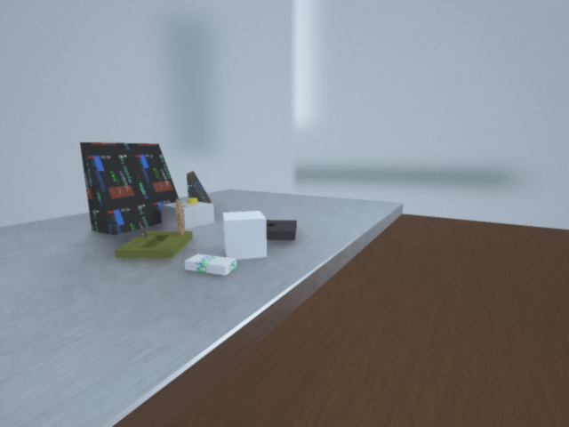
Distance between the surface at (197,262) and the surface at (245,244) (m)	0.065 m
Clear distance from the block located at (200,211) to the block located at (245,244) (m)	0.137 m
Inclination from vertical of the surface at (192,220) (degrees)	0°
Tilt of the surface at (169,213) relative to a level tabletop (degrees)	90°
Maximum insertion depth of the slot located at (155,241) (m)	0.008 m
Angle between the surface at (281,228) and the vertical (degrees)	88°
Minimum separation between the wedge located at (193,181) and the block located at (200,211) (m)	0.094 m
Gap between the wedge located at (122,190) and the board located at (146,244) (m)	0.059 m
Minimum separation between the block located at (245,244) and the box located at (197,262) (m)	0.018 m
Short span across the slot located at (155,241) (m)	0.019 m
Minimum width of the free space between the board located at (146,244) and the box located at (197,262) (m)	0.043 m
